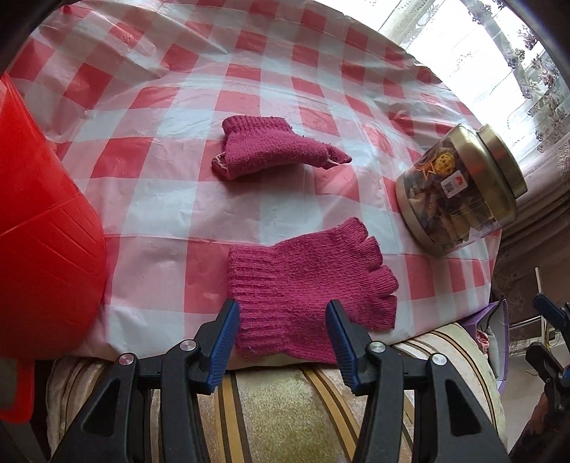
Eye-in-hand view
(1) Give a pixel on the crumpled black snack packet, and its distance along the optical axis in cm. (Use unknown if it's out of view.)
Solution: unknown
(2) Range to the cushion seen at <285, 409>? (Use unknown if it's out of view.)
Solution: 10.7 centimeters.
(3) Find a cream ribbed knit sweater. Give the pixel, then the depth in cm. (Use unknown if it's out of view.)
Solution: unknown
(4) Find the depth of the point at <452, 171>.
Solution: 17.0 centimeters.
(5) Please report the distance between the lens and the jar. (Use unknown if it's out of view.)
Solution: 16.7 centimeters.
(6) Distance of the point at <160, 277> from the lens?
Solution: 13.6 centimeters.
